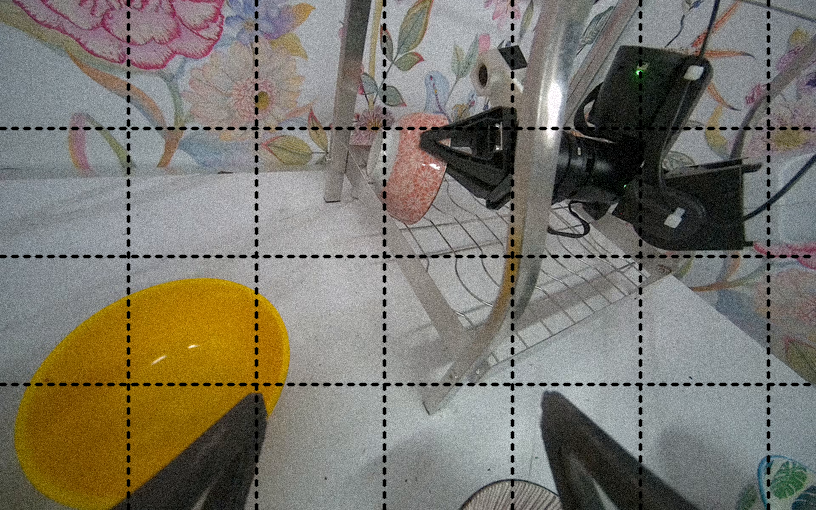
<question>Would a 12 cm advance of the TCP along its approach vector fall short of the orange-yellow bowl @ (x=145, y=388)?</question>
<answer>no</answer>
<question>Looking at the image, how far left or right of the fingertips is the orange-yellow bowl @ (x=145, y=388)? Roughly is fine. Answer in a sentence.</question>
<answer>The horizontal offset in the image from the tool tip to the orange-yellow bowl @ (x=145, y=388) is 16 cm left.</answer>
